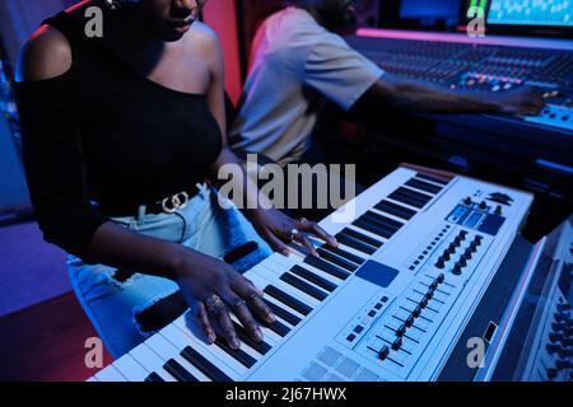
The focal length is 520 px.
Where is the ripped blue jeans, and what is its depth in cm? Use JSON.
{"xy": [149, 290], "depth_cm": 101.9}
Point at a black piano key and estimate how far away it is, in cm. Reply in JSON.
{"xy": [204, 365], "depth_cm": 73.0}
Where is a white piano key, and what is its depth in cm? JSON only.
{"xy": [204, 351], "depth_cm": 75.2}
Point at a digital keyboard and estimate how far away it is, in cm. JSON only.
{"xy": [360, 290], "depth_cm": 84.6}
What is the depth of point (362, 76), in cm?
141.5
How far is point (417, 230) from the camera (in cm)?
99.3
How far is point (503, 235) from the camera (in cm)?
96.4
